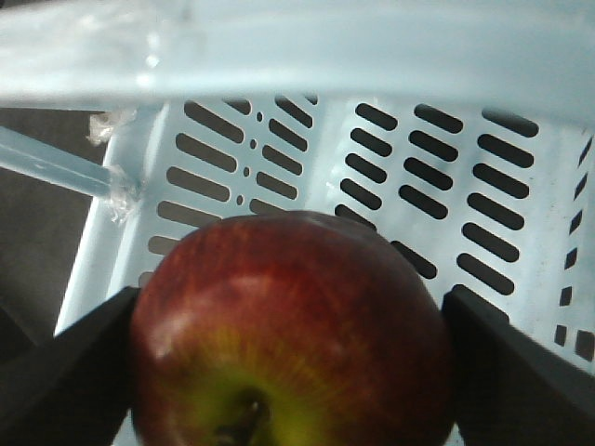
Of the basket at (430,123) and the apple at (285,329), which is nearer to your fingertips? The apple
